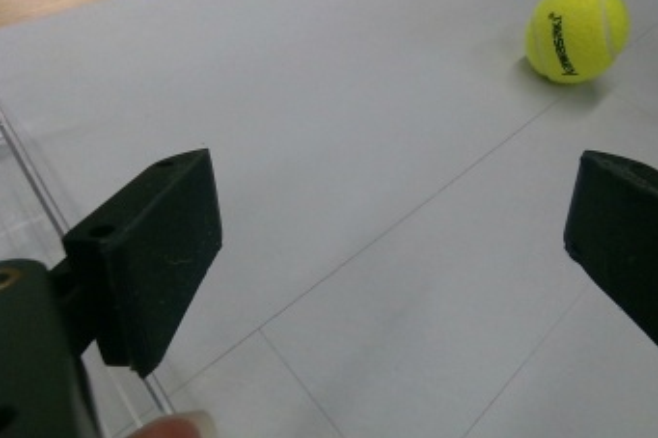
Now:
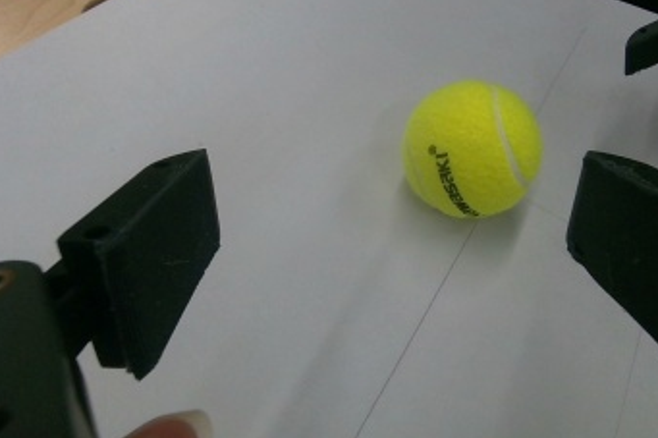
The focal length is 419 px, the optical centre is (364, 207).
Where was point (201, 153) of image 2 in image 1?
on the gripper
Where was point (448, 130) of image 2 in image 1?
[565, 2]
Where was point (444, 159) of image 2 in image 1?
[559, 20]
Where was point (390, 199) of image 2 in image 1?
[509, 68]
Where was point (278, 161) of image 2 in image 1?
[435, 33]
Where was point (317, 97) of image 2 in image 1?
[465, 7]
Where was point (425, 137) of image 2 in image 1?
[548, 9]
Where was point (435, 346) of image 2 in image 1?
[528, 141]
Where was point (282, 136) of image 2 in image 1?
[439, 22]
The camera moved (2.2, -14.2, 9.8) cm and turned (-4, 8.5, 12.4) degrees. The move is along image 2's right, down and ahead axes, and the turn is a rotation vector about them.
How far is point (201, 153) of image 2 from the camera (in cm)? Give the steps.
Same point in image 1: it moves with the camera, so can't triangulate
Depth by eye: about 9.1 cm
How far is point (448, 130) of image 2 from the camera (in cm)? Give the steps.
Same point in image 1: (565, 2)
Lens distortion: small
Corrected for the turn = (565, 2) rotated by (4, -8.5, -12.4) degrees = (450, -56)
Disparity in y = -56 - 130 = -186 px
Pixels from centre = -56 - 207 = -263 px
Depth = (focal length * move down - pixels from centre * move ahead) / disparity = (419 * (-14.2) - (-263) * 9.8) / (-186) = (-5949.8 - (-2577.4)) / (-186) = -3372.4 / (-186) = 18.1 cm
